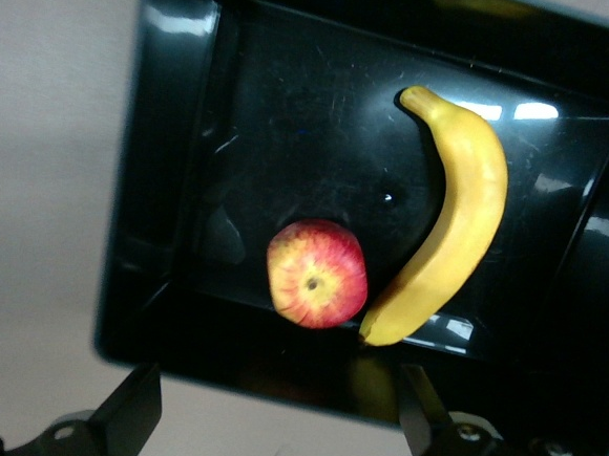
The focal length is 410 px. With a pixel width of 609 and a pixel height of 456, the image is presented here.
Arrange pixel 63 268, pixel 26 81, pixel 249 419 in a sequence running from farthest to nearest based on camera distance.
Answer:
pixel 249 419
pixel 63 268
pixel 26 81

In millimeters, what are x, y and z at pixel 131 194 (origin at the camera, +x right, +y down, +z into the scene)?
(-97, -19, 228)

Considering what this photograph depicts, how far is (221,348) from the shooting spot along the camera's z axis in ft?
0.915

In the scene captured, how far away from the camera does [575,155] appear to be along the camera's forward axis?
11.75 inches

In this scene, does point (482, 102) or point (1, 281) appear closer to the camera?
point (482, 102)

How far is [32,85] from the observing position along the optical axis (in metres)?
0.294

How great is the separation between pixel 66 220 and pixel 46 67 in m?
0.113

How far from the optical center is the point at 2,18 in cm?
28.3

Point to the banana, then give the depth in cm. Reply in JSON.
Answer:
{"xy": [455, 223], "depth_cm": 27.9}

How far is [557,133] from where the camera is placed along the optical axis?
29.5cm

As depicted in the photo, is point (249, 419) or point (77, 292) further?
point (249, 419)

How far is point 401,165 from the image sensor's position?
11.92 inches

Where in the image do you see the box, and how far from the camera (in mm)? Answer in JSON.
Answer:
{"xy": [156, 187], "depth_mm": 260}

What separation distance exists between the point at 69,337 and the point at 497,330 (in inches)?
14.21

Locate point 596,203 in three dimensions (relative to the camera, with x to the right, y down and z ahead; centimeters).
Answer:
(21.9, -1.8, 30.1)

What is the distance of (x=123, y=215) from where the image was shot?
226 millimetres

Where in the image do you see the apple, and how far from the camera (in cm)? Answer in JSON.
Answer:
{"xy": [315, 274], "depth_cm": 25.5}

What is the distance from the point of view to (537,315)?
1.081ft

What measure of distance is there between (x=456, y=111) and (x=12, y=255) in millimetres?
357

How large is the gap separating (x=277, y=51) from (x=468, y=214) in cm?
17.3
